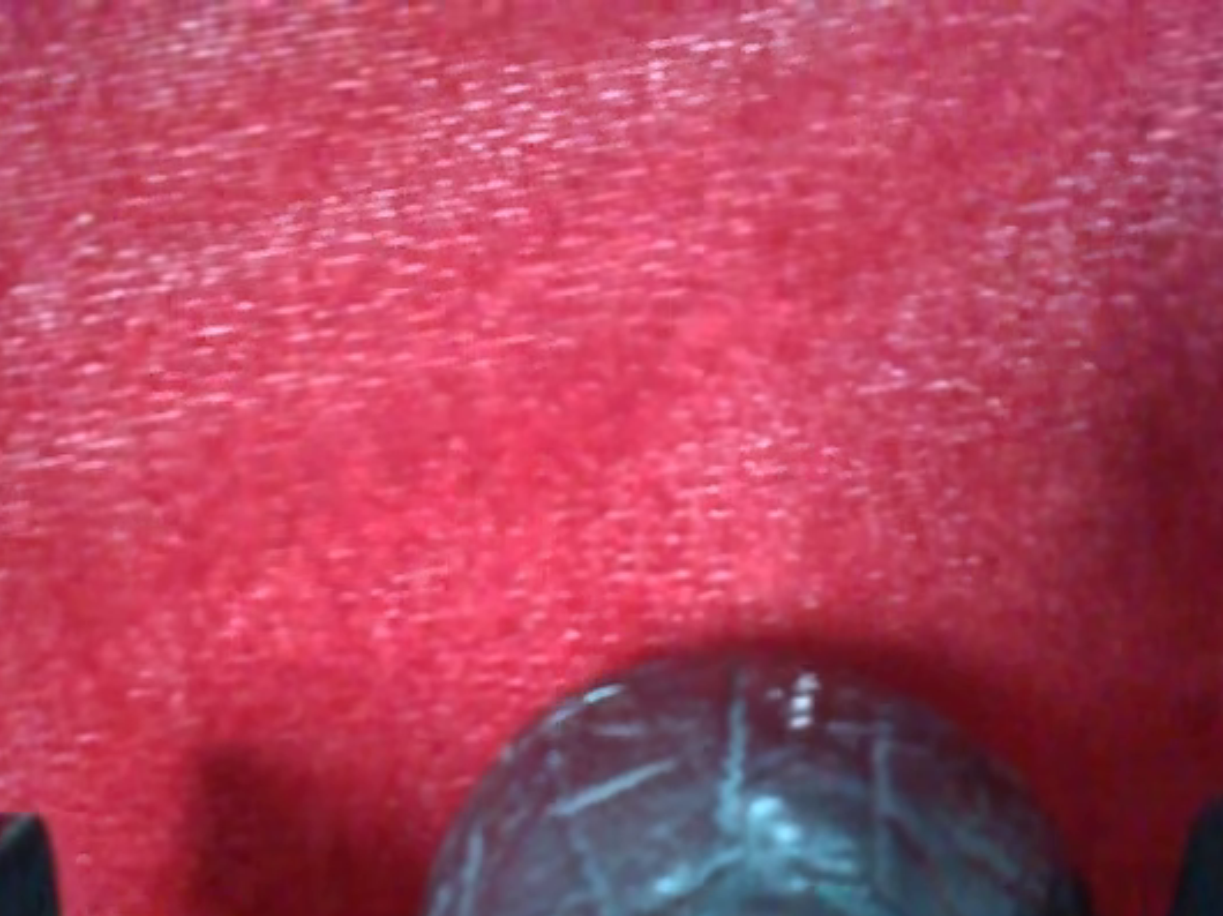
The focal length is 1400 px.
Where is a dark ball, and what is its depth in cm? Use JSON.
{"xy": [741, 887], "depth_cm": 10.5}
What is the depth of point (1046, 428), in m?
0.146
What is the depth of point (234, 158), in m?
0.138
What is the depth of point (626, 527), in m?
0.147
